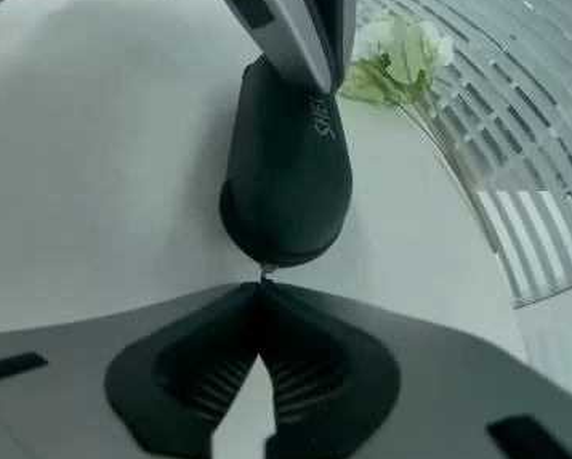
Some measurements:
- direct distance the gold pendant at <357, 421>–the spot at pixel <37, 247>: gold pendant not found
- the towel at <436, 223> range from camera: not in view
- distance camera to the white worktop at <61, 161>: 9.9 cm
